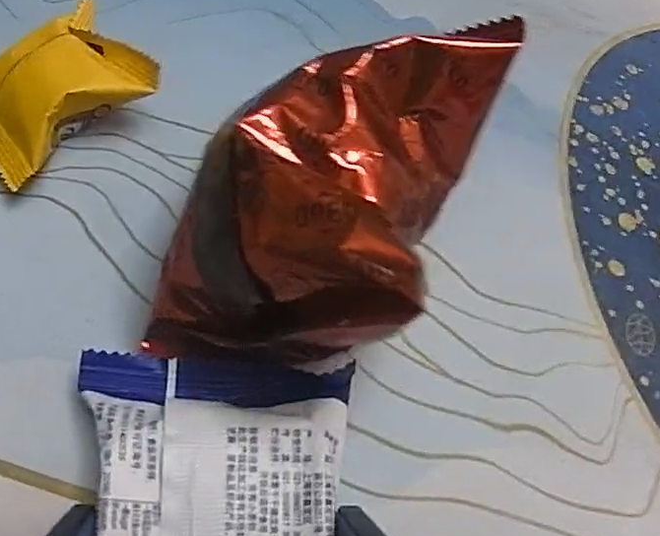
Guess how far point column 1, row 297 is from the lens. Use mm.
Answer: It's roughly 184 mm from the lens.
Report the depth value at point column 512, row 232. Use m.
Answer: Maybe 0.217 m.
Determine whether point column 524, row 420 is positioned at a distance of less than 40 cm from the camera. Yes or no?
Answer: Yes
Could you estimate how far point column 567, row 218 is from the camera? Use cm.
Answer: I'd estimate 22.3 cm.
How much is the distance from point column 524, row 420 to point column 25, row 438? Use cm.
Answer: My estimate is 12.8 cm.
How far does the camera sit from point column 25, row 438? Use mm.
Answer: Point column 25, row 438 sits about 165 mm away.
